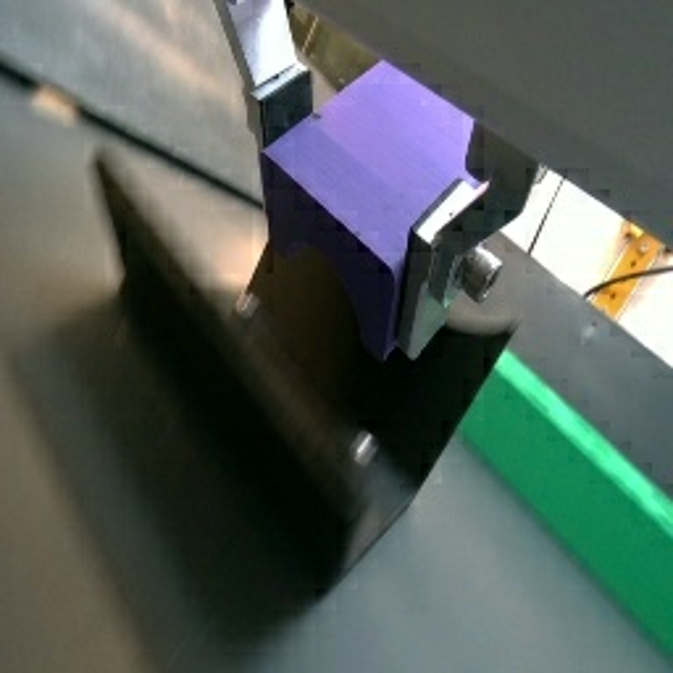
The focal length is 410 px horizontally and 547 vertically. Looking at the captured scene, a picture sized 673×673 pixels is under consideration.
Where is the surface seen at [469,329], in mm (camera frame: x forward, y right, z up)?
(169, 58, 2)

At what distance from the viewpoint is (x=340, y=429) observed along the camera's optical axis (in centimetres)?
18.4

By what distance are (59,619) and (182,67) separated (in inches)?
14.90

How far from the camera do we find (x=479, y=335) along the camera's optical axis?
0.167m

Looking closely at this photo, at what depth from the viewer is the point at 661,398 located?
0.488 metres

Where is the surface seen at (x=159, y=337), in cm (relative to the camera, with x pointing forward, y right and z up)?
(14.3, -5.9, 0.0)

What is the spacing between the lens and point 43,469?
0.092 metres

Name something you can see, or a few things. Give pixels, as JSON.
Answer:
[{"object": "dark fixture", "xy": [264, 369]}]

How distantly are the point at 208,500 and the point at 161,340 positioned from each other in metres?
0.049

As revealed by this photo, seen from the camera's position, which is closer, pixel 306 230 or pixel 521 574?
pixel 306 230

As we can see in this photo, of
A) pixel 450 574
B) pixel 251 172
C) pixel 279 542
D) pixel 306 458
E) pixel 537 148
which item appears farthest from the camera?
pixel 251 172

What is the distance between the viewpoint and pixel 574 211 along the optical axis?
1.985ft

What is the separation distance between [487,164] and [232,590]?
0.098 meters

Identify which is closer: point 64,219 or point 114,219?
point 114,219

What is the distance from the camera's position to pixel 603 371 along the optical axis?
514 millimetres

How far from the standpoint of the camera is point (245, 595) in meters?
0.102

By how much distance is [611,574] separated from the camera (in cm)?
26.6

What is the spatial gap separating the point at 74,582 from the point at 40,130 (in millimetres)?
222
